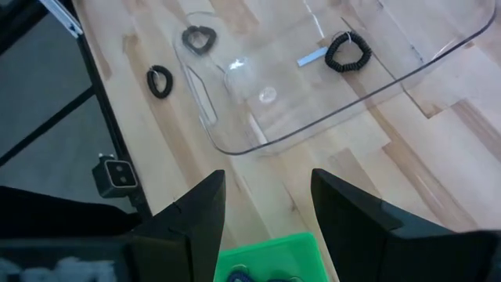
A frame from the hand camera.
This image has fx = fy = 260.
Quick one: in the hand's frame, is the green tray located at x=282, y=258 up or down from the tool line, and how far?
6.8 in down

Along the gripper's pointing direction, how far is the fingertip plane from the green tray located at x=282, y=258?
Roughly 5.2 in

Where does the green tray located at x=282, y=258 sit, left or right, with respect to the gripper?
Right

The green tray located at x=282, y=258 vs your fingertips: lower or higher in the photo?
Lower

